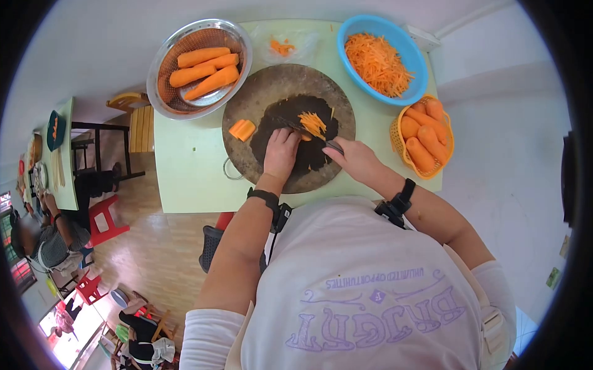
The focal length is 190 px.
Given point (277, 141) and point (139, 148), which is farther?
point (139, 148)

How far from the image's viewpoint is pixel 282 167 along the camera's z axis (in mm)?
420

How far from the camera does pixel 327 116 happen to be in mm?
462

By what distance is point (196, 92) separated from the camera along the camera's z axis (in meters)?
0.426

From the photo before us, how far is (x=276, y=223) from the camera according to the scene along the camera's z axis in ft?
1.333

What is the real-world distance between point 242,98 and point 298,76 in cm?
15.6

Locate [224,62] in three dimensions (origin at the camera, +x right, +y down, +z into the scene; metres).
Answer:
(-0.193, -0.335, 0.412)

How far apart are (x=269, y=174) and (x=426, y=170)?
18.27 inches

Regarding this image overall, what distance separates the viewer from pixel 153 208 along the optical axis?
1.179 meters

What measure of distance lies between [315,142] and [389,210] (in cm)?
24.3

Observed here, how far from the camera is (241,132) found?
0.440 meters

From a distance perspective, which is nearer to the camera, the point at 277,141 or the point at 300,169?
the point at 277,141

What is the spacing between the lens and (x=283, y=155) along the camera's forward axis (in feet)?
1.355

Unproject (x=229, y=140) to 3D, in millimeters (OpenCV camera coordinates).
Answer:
(-167, -112, 447)

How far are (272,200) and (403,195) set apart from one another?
26.4 cm

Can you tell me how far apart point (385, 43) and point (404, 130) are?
0.297 metres

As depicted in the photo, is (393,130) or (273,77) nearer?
(273,77)

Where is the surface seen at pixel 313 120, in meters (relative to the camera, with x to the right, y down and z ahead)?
(0.043, -0.160, 0.457)

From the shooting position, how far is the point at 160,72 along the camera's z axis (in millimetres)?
359

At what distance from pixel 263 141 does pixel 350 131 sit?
228 mm

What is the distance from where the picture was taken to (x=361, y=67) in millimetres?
408

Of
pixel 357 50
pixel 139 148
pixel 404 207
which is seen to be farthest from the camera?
pixel 139 148

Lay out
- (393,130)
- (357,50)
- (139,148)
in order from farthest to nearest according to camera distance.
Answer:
(139,148), (393,130), (357,50)
